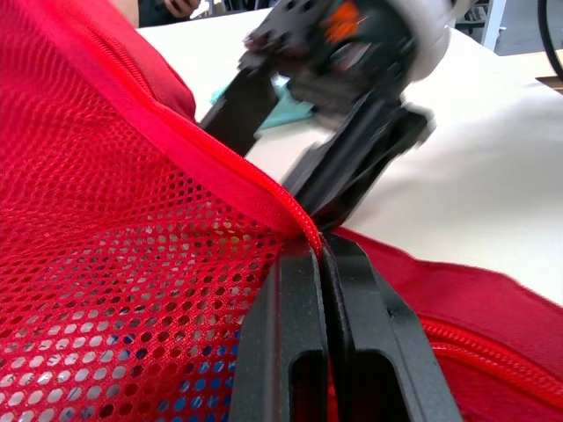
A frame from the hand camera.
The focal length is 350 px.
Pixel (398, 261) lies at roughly 14 cm from the camera.
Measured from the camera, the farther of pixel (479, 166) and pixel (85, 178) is pixel (479, 166).
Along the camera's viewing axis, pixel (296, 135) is 22 cm out.
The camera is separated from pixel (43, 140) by 14 cm.
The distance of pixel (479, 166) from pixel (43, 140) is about 21 cm.
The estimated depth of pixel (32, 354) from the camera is 9 cm.
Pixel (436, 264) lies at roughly 14 cm from the camera.
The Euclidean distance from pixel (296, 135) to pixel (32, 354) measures 17 cm.
